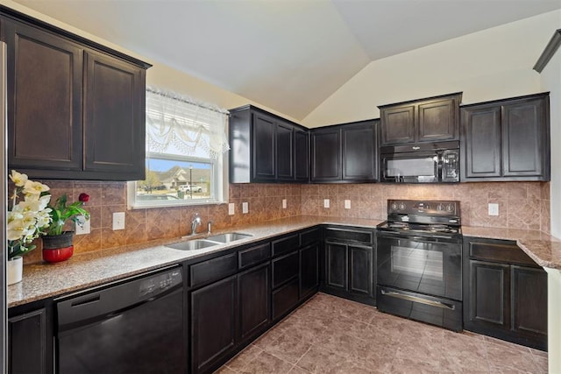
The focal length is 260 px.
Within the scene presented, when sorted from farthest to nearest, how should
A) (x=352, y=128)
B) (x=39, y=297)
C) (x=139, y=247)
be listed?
1. (x=352, y=128)
2. (x=139, y=247)
3. (x=39, y=297)

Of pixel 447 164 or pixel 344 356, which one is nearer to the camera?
pixel 344 356

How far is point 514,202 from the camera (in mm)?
2889

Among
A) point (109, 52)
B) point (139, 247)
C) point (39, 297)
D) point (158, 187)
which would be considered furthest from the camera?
point (158, 187)

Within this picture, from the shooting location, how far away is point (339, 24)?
2828 millimetres

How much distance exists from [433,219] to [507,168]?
919mm

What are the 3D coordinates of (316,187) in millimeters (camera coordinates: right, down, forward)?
(598, 0, 4340)

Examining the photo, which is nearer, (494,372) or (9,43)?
(9,43)

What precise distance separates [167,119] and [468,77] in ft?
11.4

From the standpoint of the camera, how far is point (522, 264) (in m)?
2.33

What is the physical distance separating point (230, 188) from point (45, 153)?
5.89ft

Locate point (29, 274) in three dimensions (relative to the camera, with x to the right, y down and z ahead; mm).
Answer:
(-1388, 484, 1424)

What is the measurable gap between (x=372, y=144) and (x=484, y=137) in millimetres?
1175

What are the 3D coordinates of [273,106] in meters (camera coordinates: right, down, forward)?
(-0.10, -1.17, 3.73)

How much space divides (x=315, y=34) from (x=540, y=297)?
10.8 ft

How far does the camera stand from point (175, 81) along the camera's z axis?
2.49 meters

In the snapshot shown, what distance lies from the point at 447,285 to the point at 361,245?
0.94 meters

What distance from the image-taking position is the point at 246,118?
2.92 metres

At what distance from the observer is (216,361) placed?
6.57ft

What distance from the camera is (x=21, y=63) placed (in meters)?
1.38

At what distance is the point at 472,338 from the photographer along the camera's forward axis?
2482 millimetres

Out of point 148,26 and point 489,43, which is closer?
point 148,26

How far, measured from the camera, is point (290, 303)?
2889mm
